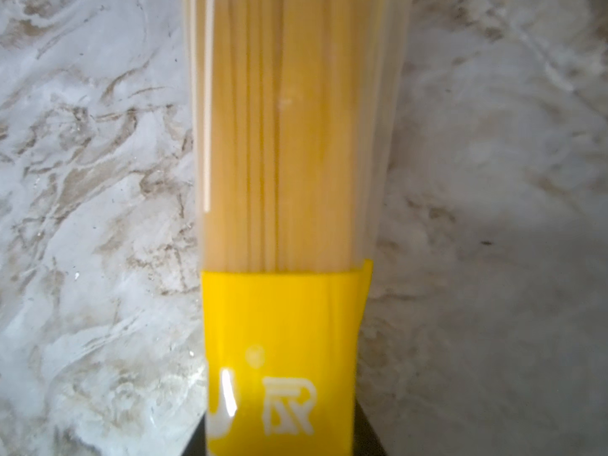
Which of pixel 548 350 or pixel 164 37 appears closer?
pixel 548 350

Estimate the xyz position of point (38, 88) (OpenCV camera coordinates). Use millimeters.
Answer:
(-155, -76, 152)

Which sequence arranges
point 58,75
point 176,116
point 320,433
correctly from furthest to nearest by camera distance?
point 58,75 → point 176,116 → point 320,433

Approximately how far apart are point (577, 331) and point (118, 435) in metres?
0.18

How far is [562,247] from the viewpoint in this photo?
92 millimetres

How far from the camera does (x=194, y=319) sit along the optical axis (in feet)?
0.40

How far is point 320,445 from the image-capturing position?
0.162 feet

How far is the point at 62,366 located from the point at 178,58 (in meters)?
0.16

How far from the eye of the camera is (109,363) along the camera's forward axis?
0.13 meters

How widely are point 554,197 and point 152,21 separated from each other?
180 mm

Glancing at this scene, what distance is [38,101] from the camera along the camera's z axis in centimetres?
15.2

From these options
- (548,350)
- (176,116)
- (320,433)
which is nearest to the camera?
(320,433)

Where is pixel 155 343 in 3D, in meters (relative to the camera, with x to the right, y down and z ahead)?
(-0.068, 0.049, 0.125)

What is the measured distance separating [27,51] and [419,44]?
0.22m

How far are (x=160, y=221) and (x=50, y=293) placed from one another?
0.261 ft

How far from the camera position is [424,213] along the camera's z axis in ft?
0.33

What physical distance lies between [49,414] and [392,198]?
19.6 centimetres

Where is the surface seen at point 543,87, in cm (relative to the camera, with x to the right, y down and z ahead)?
(7.5, -4.2, 9.5)

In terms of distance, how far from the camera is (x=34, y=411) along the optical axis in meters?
0.14

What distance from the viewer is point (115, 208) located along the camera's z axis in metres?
0.13

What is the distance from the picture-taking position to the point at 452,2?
103mm

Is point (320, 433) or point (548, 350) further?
point (548, 350)

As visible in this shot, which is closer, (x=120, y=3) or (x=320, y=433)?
(x=320, y=433)
